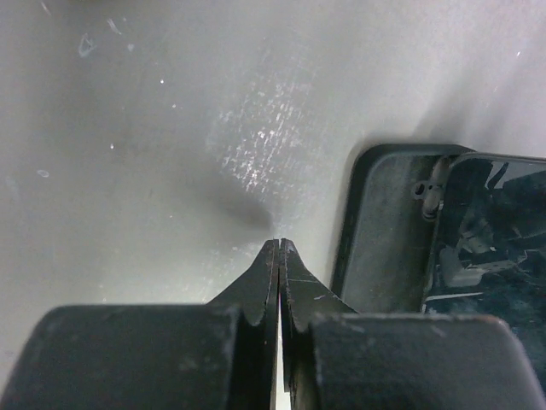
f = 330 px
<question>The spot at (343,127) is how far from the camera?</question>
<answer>14.7 centimetres</answer>
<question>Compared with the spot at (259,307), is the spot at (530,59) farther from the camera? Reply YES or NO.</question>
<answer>YES</answer>
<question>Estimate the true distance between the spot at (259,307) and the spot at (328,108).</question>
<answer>9.5 centimetres</answer>
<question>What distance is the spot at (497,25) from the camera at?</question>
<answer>15.5 centimetres</answer>
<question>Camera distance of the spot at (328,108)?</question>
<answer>14.0 centimetres</answer>
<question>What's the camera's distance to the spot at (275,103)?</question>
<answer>13.1 centimetres</answer>
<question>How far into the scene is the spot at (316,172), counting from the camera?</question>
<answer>15.2 centimetres</answer>
